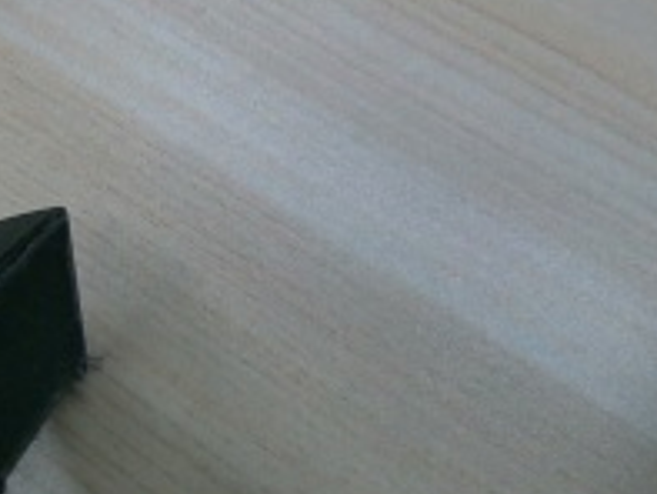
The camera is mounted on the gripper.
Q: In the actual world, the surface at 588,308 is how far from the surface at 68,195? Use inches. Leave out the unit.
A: 4
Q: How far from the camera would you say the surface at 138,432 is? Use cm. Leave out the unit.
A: 12
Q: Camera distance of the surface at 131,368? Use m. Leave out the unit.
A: 0.12
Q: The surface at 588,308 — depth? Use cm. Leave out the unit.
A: 12
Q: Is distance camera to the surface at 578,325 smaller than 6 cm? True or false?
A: false
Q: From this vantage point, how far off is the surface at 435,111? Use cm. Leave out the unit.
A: 14
